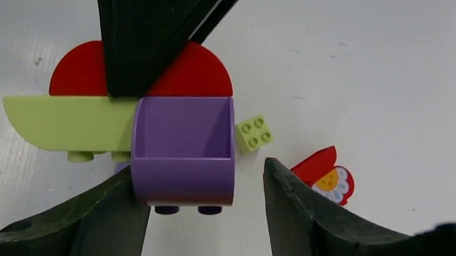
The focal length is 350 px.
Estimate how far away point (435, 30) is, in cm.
55.9
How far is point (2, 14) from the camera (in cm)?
34.9
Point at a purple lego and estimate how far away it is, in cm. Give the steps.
Location: (182, 149)
Endpoints: (182, 97), (182, 205)
Span in pixels = 205 - 97 = 108 px
True span: about 3.5 cm
Distance from the camera = focal length * true span / span in pixels = 350 * 3.5 / 108 = 11.3 cm
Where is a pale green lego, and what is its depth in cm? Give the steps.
Location: (253, 134)
Endpoints: (246, 120), (258, 148)
Span in pixels = sqrt((258 - 246)^2 + (148 - 120)^2) = 30 px
True span: about 3.0 cm
Distance from the camera = focal length * true span / span in pixels = 350 * 3.0 / 30 = 35.0 cm
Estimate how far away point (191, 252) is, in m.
0.34
